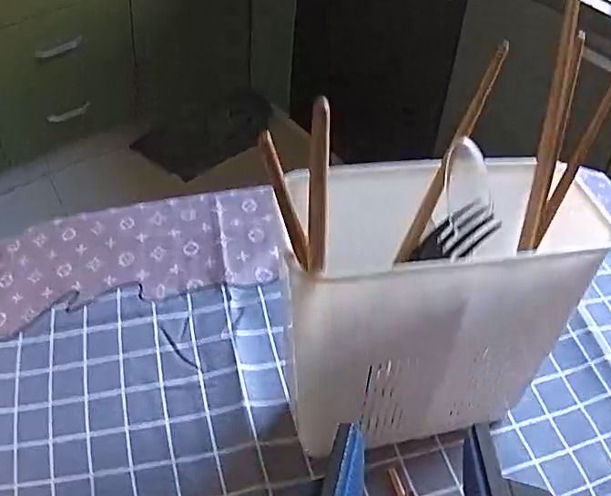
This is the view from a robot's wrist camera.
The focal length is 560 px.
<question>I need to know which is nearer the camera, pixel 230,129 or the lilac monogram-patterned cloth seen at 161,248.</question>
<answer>The lilac monogram-patterned cloth seen at 161,248 sits closer.</answer>
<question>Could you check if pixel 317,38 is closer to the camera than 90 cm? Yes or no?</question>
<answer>No.</answer>
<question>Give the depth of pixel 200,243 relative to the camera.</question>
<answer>About 43.9 cm from the camera.</answer>
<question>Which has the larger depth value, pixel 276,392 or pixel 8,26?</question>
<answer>Pixel 8,26 lies farther out.</answer>
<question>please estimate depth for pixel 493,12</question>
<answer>Roughly 95.3 cm from the viewpoint.</answer>
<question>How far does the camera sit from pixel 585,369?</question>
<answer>Estimated at 35.3 cm.</answer>
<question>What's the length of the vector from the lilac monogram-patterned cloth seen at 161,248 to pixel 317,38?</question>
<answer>Approximately 122.2 cm.</answer>
